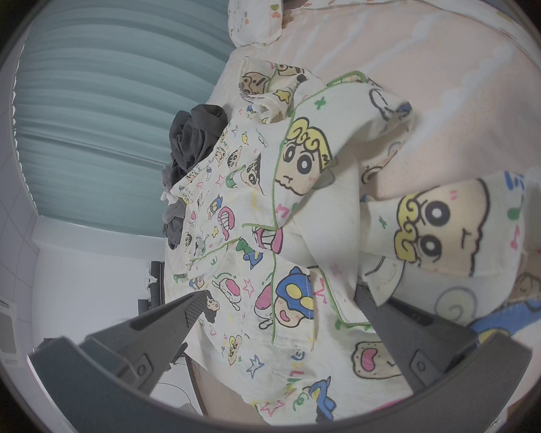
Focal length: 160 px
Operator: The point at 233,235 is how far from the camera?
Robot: 20.9 centimetres
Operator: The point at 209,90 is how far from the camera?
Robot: 106.0 centimetres
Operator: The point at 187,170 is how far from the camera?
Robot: 39.9 centimetres
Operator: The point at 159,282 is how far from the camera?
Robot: 209.9 centimetres
